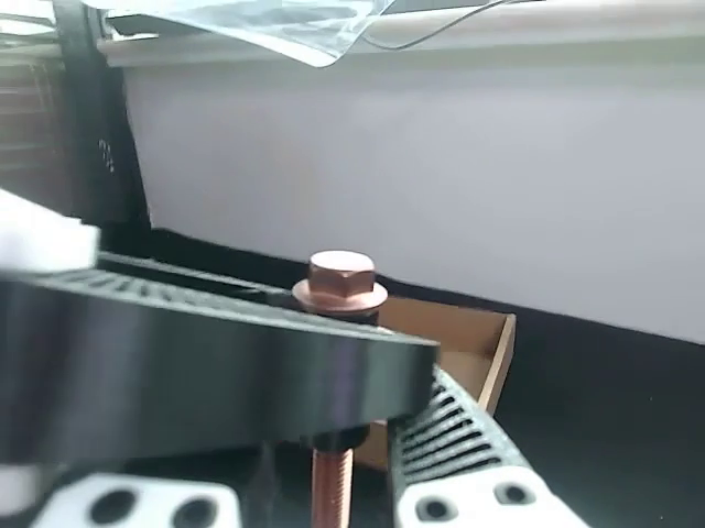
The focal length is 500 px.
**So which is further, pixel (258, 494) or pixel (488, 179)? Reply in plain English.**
I think pixel (488, 179).

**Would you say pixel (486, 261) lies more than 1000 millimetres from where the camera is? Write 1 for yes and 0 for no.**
0

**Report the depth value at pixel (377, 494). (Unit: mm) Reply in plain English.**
286 millimetres from the camera.

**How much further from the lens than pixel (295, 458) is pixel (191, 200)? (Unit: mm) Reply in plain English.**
Pixel (191, 200) is 383 millimetres farther back.

